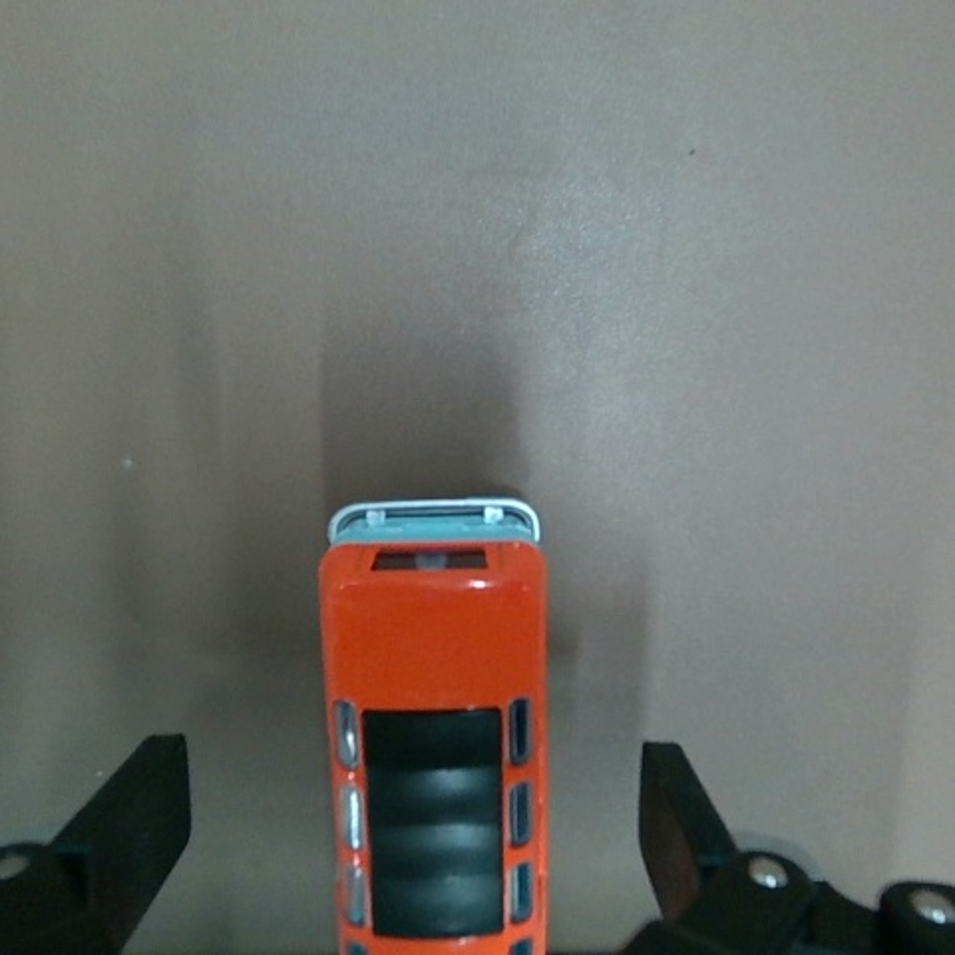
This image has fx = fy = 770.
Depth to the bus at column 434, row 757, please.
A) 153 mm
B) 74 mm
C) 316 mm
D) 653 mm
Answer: A) 153 mm
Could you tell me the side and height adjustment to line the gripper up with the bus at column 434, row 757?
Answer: 3 mm to the right, 6 mm up
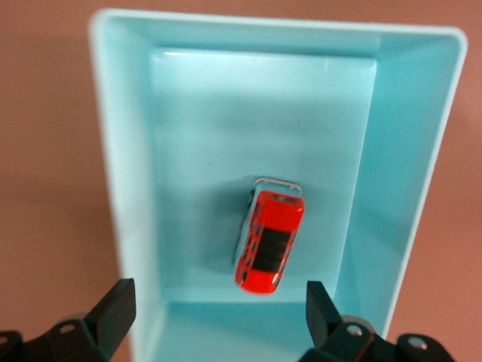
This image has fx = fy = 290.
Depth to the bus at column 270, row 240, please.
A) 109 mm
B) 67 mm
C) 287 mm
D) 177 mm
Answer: C) 287 mm
